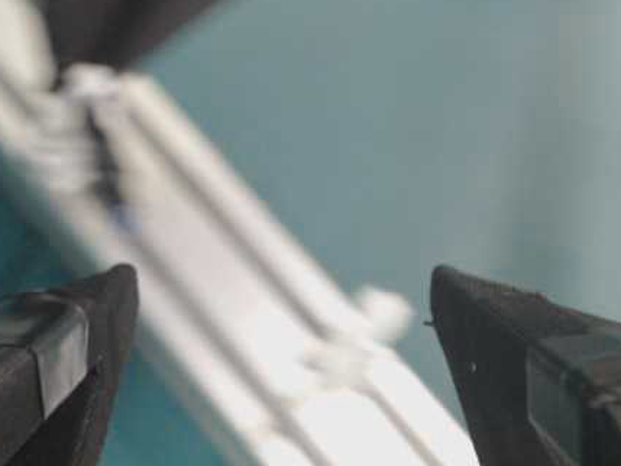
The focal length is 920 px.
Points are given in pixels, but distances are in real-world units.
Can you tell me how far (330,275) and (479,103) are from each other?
116 mm

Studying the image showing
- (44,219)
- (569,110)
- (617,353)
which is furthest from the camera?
(569,110)

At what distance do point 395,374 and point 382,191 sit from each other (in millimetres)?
93

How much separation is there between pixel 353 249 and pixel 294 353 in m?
0.07

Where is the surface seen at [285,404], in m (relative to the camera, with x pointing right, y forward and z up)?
(-0.008, 0.281, -0.052)

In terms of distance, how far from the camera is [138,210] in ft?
0.99

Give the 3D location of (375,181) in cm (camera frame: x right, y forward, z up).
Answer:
(2.6, 36.6, 2.0)

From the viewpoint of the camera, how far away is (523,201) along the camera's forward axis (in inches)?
14.90

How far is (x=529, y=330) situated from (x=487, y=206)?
0.26m

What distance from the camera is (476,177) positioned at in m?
0.38

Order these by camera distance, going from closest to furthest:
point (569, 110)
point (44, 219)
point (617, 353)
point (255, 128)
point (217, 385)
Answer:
point (617, 353) < point (217, 385) < point (44, 219) < point (255, 128) < point (569, 110)

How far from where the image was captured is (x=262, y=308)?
0.29 metres

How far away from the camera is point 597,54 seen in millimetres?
434

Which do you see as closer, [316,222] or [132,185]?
[132,185]

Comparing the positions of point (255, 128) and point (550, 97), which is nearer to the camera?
point (255, 128)

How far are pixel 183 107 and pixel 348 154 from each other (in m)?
0.07

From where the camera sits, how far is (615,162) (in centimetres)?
40.2

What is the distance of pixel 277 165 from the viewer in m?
0.36

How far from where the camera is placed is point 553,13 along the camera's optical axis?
0.44 m

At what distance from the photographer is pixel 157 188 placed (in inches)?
12.07

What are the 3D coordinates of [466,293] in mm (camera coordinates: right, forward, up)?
(24, 144, -9)

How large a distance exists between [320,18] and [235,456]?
7.91 inches

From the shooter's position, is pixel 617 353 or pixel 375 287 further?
pixel 375 287
